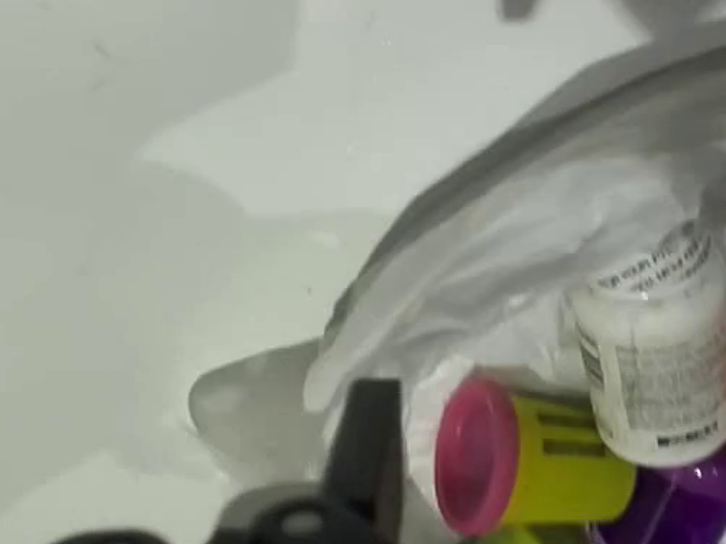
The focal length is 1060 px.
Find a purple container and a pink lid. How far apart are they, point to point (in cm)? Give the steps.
Purple container: pixel (663, 537), depth ~ 35.4 cm
Pink lid: pixel (476, 440), depth ~ 33.6 cm
Offset across the image ~ 7.1 cm
Depth offset = 35.4 - 33.6 = 1.8 cm
Distance = sqrt(offset across the image**2 + depth offset**2) = sqrt(7.1**2 + 1.8**2) = 7.3 cm
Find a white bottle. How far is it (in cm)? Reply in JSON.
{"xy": [650, 310], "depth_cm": 28.8}
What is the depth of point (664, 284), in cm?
28.6
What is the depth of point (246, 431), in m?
0.37
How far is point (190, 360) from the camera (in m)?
0.35
